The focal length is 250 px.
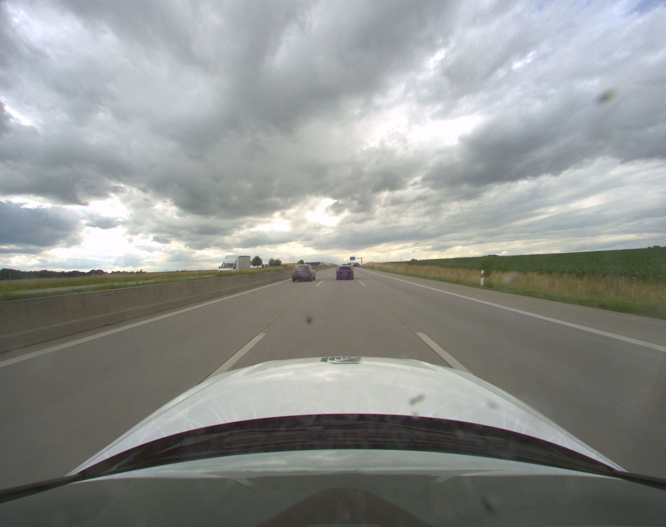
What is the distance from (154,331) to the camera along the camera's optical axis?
5955 millimetres

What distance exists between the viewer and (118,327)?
252 inches

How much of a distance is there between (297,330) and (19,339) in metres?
5.29

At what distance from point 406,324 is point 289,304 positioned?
16.9ft

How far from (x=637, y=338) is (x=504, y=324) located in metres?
2.14

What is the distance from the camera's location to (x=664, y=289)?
13.0m

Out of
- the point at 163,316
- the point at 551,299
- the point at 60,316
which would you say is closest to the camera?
the point at 60,316

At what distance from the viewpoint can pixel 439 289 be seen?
1444 centimetres

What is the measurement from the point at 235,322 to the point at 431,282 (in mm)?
16185

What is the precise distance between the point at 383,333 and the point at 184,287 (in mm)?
8582

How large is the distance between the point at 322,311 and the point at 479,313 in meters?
4.76

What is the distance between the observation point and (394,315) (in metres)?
7.34

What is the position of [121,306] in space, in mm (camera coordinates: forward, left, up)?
(7097, 6168, -1244)

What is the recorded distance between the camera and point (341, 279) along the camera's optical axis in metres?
25.4

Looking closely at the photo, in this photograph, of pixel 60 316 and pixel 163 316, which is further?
pixel 163 316

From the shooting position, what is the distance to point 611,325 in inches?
229

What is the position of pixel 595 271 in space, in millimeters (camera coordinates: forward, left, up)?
(23806, -24601, -841)

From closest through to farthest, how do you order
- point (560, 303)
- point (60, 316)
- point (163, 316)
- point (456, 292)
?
point (60, 316), point (163, 316), point (560, 303), point (456, 292)

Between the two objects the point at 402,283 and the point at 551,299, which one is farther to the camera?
the point at 402,283

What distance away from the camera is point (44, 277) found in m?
24.4

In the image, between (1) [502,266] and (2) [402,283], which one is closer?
(2) [402,283]

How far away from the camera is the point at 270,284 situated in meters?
19.8

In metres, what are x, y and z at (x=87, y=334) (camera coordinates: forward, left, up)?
(5.72, 5.75, -1.63)
